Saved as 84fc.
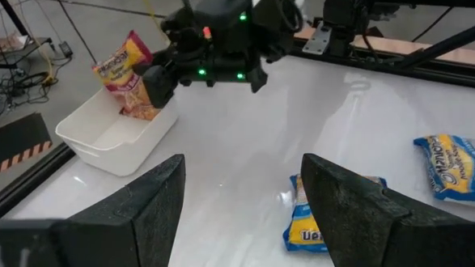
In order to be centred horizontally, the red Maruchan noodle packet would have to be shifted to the right.
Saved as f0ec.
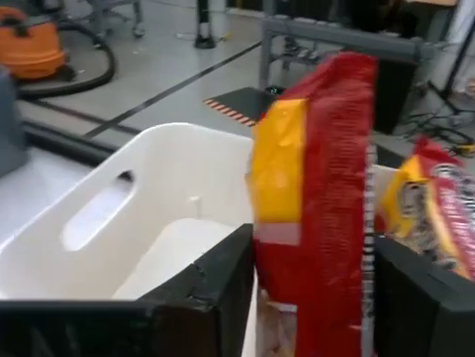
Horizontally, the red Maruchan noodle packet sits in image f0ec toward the right.
